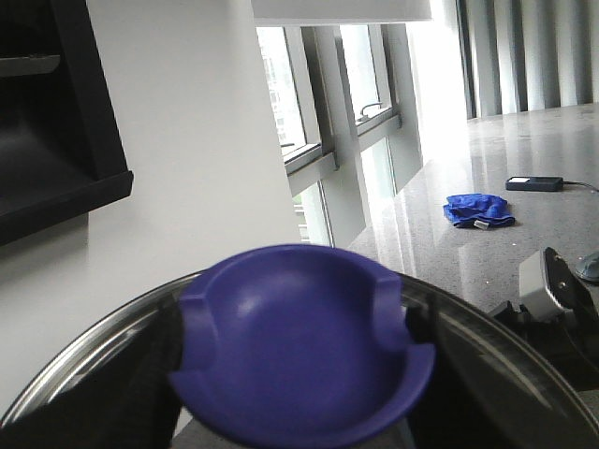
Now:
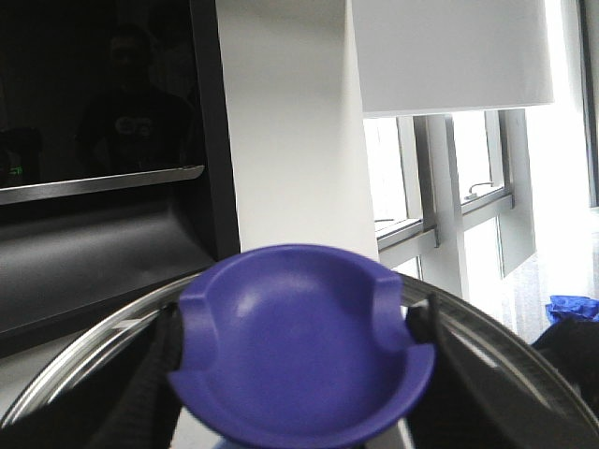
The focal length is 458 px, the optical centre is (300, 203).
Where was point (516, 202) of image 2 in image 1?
[403, 122]
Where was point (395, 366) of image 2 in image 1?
on the gripper
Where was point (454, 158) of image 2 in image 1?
[346, 77]
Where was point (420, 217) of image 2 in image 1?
[319, 141]
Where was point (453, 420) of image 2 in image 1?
on the gripper
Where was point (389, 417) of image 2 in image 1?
on the gripper
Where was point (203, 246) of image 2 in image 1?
[76, 164]
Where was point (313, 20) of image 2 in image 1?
out of view
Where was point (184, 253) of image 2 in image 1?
[51, 175]
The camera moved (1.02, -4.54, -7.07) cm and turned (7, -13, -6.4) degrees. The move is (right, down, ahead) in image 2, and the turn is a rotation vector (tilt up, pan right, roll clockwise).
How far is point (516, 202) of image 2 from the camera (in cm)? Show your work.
In image 1: (403, 122)
Lens distortion: small
Corrected for the turn = (403, 122) rotated by (-7, 13, 6.4) degrees = (524, 193)
Parallax in y = 193 - 202 = -9 px, too small to triangulate
Depth: about 231.8 cm
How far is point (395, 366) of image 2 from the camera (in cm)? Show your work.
In image 1: it moves with the camera, so can't triangulate
Depth: about 9.1 cm
